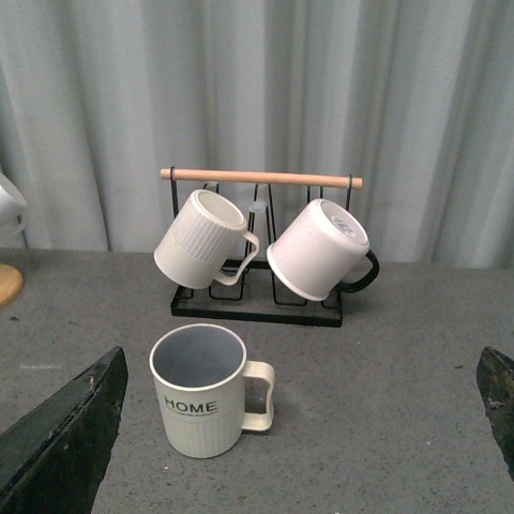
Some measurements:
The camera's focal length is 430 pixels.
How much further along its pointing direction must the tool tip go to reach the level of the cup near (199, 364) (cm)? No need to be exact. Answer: 24 cm.
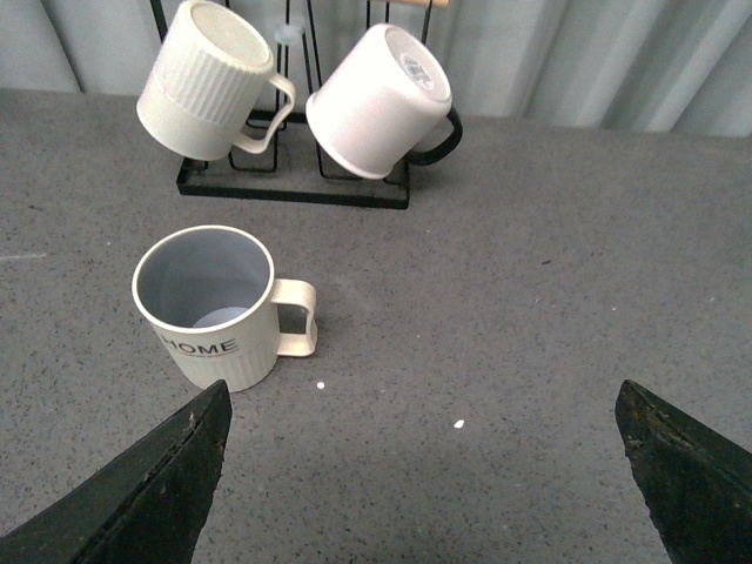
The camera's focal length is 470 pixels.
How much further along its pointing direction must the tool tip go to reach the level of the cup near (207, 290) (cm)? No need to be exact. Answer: 22 cm.
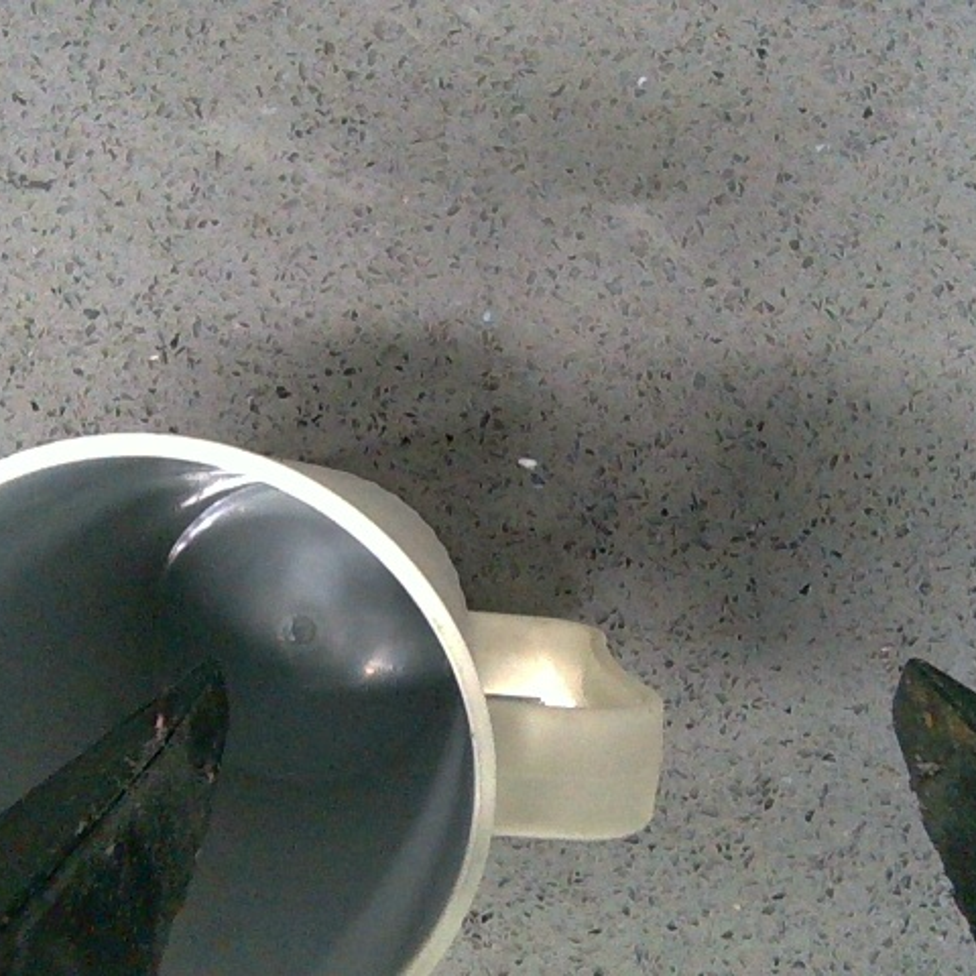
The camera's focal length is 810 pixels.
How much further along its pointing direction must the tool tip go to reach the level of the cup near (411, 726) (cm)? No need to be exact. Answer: 6 cm.
